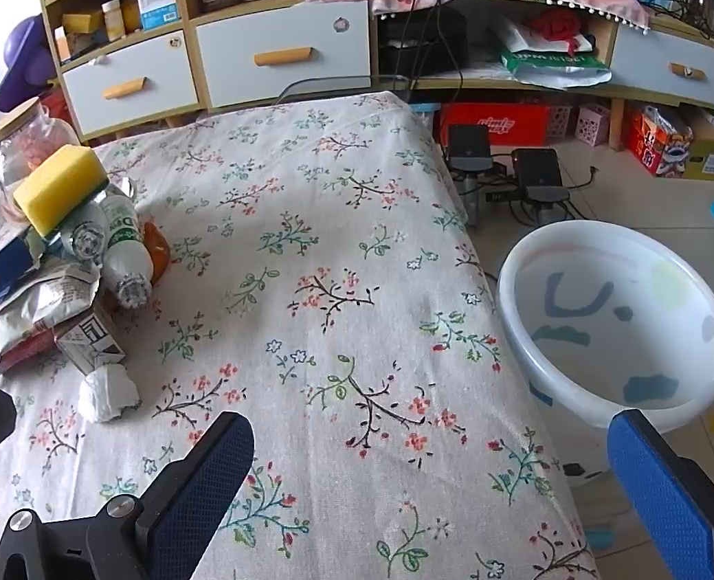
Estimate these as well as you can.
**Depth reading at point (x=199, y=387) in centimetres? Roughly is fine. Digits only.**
24

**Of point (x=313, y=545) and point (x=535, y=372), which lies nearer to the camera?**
point (x=313, y=545)

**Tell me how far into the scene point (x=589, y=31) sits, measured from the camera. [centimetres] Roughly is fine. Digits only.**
77

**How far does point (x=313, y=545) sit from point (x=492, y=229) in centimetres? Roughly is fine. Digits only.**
72

